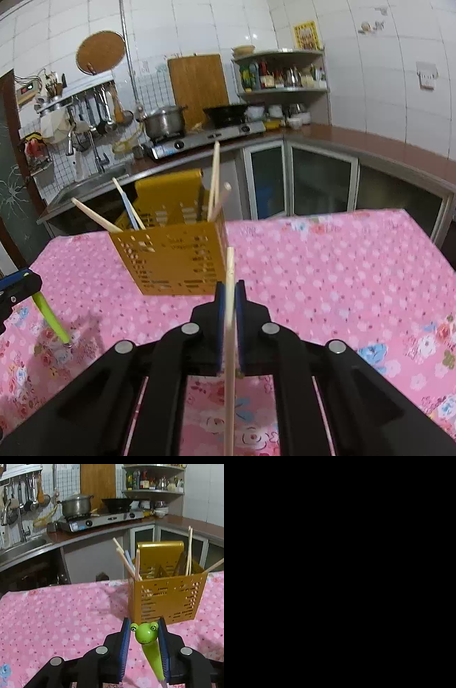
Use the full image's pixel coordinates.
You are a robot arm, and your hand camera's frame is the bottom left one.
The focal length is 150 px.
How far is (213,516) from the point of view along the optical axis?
1302 millimetres

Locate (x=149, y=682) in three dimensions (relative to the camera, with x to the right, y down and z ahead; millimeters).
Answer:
(56, 182, 204)

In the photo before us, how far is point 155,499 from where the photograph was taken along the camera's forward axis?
174.3 cm

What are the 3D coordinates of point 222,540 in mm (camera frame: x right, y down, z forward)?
(781, -276, 861)

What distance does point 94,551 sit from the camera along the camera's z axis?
3.875 ft

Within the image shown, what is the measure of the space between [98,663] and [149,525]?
1.41 metres

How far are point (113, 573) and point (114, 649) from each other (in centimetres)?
132.0

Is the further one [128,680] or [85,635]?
[85,635]

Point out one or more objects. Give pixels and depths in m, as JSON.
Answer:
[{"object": "worktop", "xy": [46, 620], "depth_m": 0.356}, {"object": "frog fork", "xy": [152, 650], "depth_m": 0.112}]

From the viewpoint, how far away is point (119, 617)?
35.0 centimetres

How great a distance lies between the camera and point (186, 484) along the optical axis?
4.663 ft

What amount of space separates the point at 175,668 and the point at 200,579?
246 mm

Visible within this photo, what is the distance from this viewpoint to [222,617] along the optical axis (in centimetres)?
29.5

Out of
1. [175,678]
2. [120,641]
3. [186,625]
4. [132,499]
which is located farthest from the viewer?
[132,499]

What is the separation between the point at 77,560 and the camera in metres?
1.12

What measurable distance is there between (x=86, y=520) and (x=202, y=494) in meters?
1.31

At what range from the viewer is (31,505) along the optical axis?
105.8 cm

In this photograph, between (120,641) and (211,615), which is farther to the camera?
(211,615)
